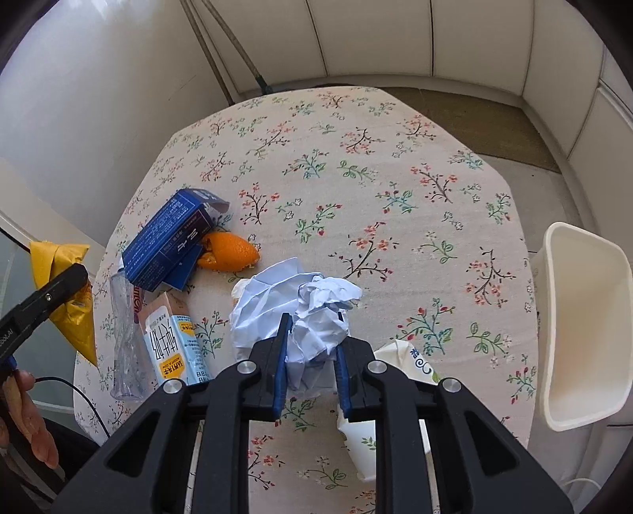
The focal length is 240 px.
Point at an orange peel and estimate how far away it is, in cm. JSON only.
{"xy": [228, 250], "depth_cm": 22.7}
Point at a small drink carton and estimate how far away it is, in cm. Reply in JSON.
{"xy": [169, 343], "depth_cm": 18.5}
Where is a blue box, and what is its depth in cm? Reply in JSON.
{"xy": [169, 236], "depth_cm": 21.1}
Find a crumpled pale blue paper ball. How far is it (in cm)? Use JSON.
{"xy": [276, 291], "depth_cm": 11.5}
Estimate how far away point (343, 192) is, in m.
0.247
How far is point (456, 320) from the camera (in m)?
0.169
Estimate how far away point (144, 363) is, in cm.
21.6
